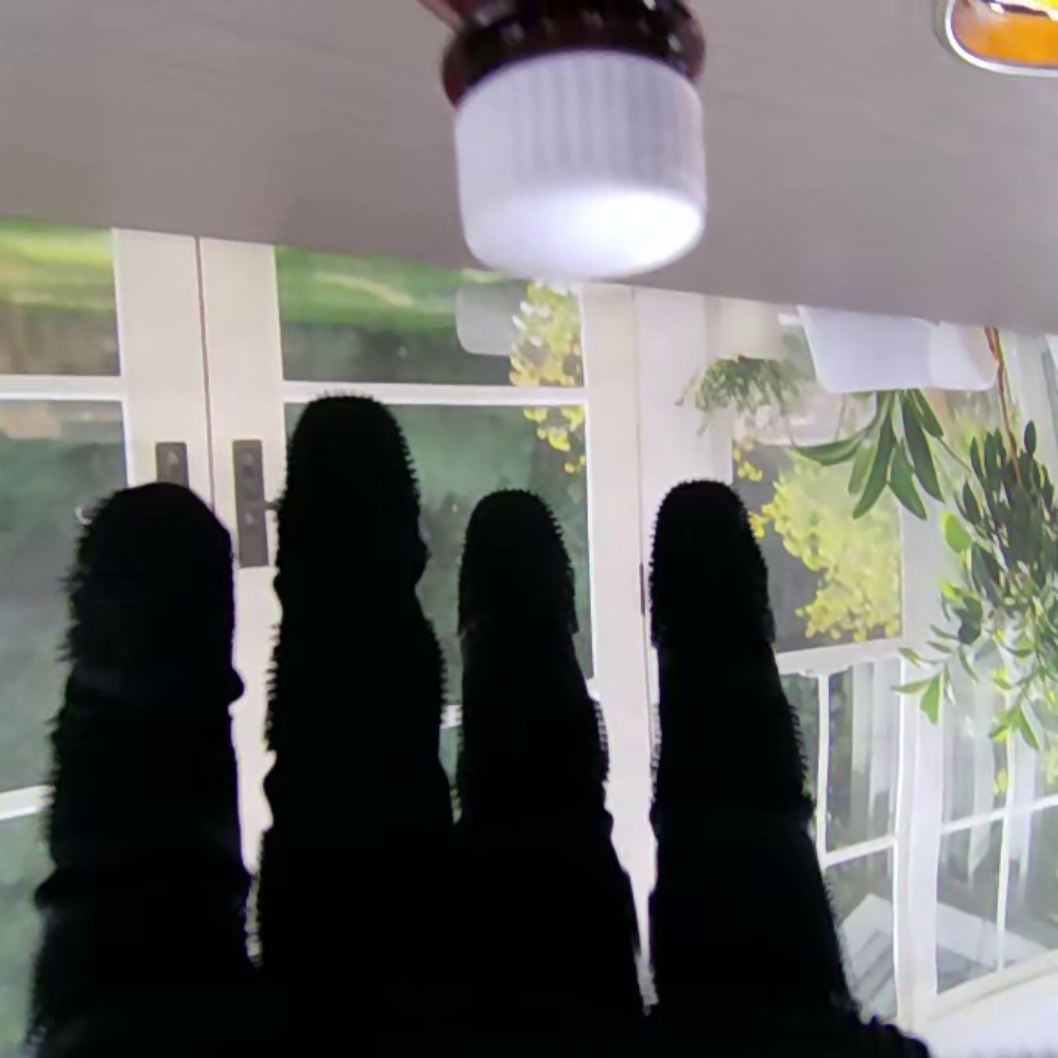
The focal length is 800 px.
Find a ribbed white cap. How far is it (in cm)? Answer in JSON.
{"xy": [581, 165], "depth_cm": 8.6}
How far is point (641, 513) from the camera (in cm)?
58.8
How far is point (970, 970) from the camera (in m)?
0.773
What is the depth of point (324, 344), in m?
0.489
